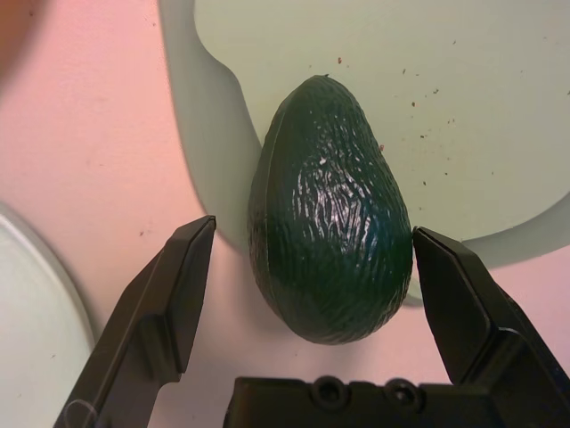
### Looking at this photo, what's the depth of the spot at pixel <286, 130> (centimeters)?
11.1 cm.

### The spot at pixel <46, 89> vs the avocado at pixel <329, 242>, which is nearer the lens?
The avocado at pixel <329, 242>.

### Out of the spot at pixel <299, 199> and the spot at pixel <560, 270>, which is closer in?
The spot at pixel <299, 199>.

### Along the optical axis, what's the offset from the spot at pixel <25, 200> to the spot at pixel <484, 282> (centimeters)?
-6.5 cm.

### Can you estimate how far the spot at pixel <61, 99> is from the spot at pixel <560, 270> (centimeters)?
24.9 cm.

